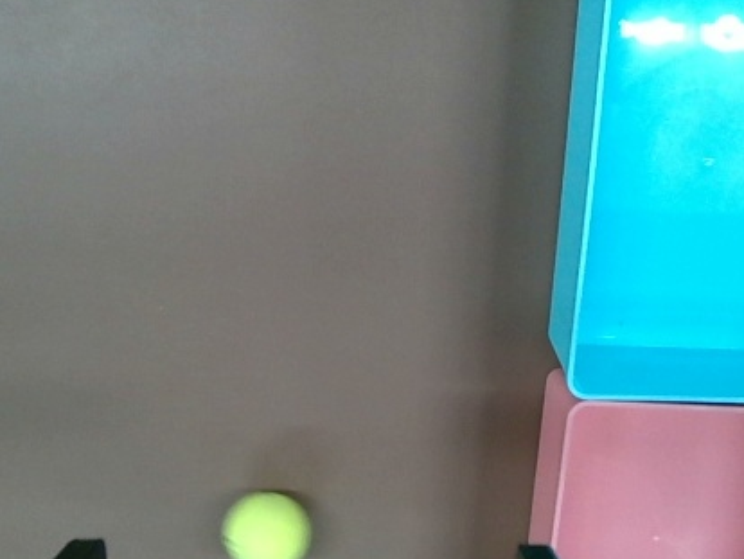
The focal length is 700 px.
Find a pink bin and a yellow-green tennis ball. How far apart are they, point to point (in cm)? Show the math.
Pink bin: at (716, 529), depth ≈ 62.1 cm
Yellow-green tennis ball: at (265, 523), depth ≈ 59.2 cm
Difference in the image plane ≈ 40.1 cm
Depth difference = 62.1 - 59.2 = 2.9 cm
Distance = √(difference in the image plane² + depth difference²) = √(40.1² + 2.9²) = 40.2 cm
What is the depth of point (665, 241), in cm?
56.2
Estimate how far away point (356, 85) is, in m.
0.538
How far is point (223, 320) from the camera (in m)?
0.587
